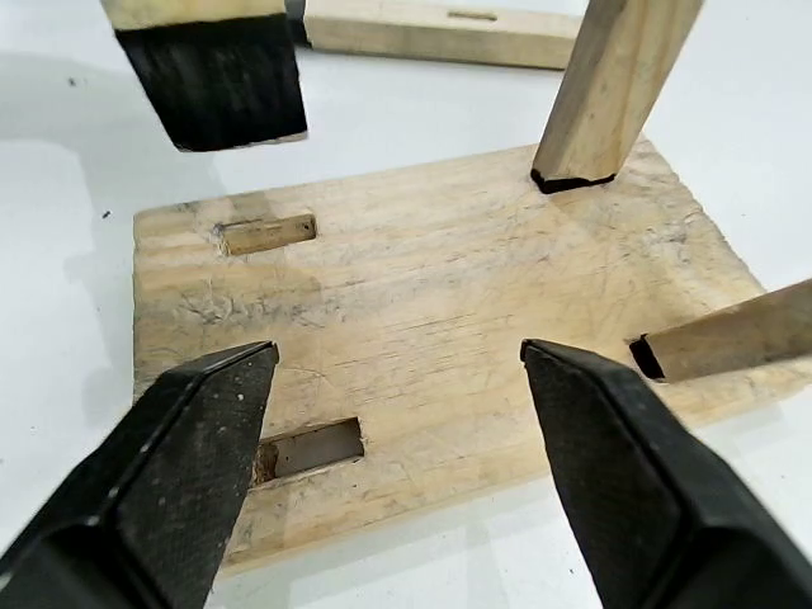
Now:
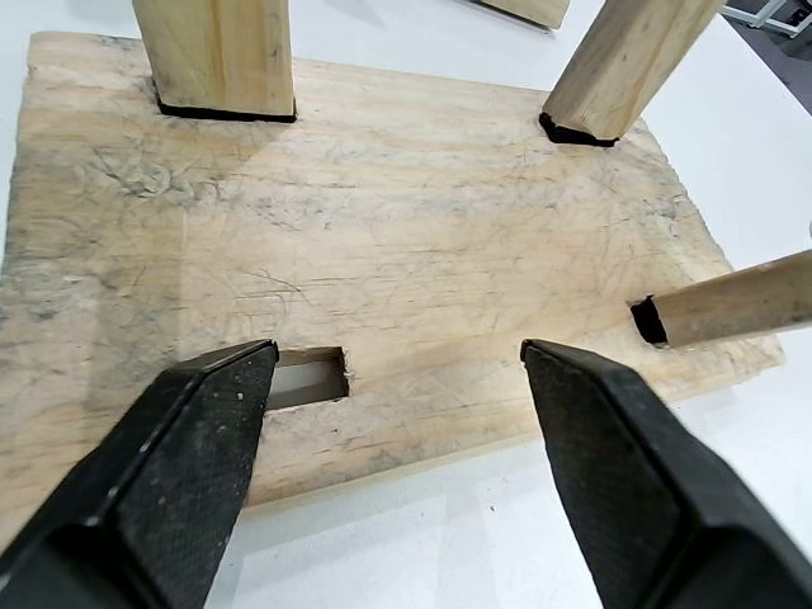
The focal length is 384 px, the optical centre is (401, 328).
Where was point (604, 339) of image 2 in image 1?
hidden
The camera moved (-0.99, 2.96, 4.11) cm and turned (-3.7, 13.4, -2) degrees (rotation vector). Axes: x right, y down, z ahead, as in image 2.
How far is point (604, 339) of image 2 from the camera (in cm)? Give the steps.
In image 1: hidden, so can't triangulate
Depth by eye ≈ 13.6 cm
